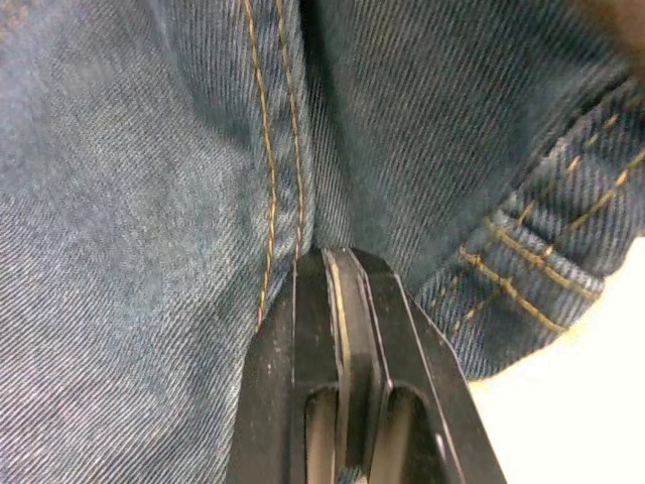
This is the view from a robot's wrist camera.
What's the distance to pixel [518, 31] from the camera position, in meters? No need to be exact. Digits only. 0.07
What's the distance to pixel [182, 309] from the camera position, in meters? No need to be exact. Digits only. 0.09
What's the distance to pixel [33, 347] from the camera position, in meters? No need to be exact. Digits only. 0.10
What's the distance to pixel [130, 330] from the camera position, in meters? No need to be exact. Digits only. 0.09
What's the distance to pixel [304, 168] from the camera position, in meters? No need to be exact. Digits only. 0.09
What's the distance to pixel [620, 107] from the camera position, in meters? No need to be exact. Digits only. 0.07
